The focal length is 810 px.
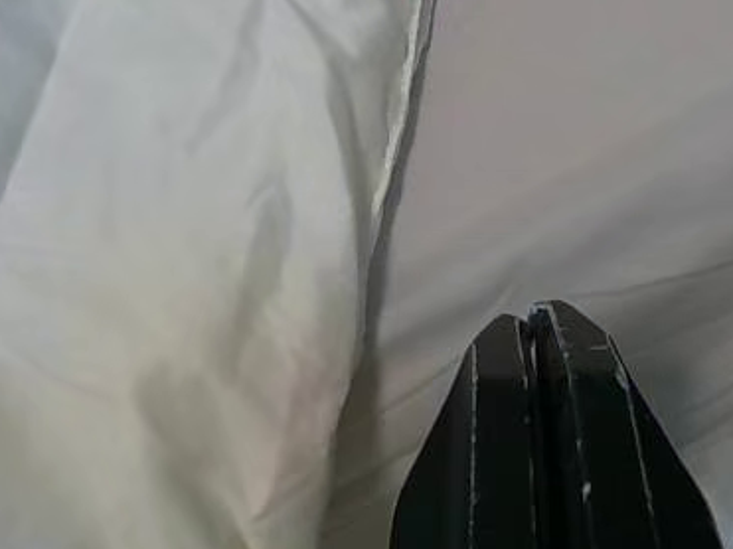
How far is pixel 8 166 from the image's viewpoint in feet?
0.690

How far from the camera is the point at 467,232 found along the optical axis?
0.775 feet

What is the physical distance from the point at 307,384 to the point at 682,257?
12.0cm

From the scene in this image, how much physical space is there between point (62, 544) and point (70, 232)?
0.071m

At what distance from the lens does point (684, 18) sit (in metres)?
0.242

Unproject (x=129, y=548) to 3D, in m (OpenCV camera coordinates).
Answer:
(-0.051, 0.060, 0.188)

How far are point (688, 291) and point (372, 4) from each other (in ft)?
0.422

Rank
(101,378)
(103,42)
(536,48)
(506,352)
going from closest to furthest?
1. (506,352)
2. (101,378)
3. (103,42)
4. (536,48)

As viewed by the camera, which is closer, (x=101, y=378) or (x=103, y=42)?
(x=101, y=378)

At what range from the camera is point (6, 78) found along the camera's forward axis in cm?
21.9

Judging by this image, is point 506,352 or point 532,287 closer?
point 506,352

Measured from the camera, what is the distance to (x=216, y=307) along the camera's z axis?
199 millimetres

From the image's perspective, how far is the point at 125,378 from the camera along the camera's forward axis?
194 mm

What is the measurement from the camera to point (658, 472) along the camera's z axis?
0.234 feet

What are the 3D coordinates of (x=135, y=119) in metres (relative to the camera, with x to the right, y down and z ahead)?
(-0.057, -0.039, 0.214)

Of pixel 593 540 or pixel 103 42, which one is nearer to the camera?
pixel 593 540

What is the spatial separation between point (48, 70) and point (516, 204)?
130 millimetres

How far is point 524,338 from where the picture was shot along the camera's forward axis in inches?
3.76

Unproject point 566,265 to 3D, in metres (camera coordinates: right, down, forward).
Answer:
(0.059, -0.002, 0.235)

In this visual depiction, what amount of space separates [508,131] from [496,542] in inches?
7.47

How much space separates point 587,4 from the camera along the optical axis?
0.252m

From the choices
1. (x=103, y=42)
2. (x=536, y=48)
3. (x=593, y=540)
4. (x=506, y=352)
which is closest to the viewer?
(x=593, y=540)

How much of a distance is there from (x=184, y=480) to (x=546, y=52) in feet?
0.532
